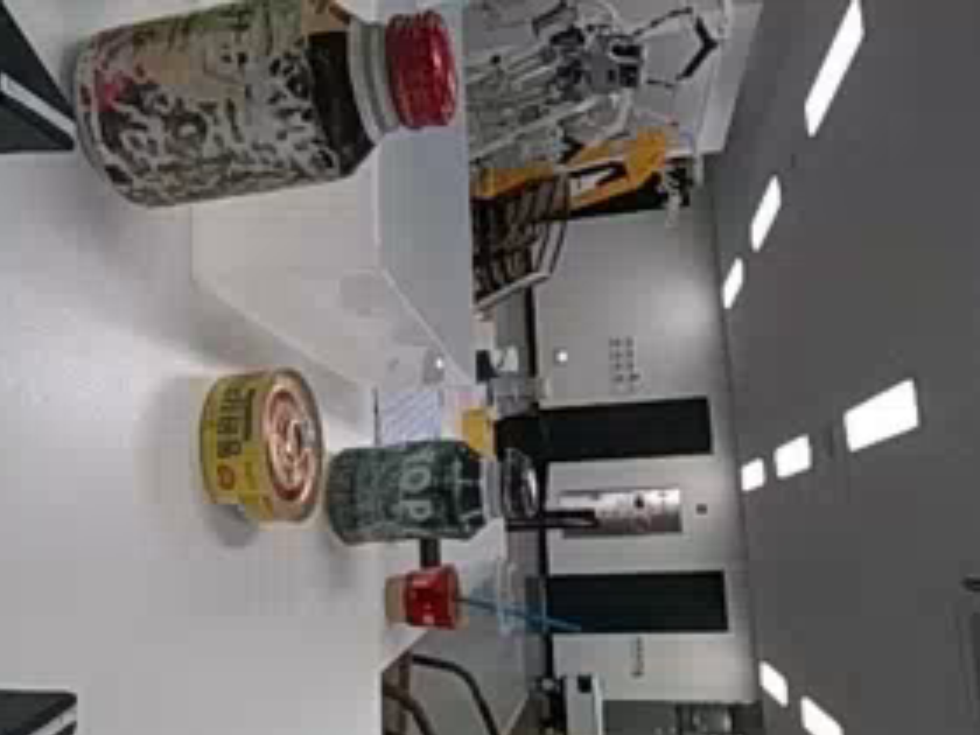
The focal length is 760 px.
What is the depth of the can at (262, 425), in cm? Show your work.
Physical size ≈ 9.5 cm
Opposite edges: (262, 372), (262, 519)
Apparent size = 519 - 372 = 147 px
Distance = focal length · physical size / apparent size = 760 · 9.5 / 147 = 49.1 cm
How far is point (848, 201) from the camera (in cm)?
543.0
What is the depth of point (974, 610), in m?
3.73
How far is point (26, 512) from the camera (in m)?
0.33
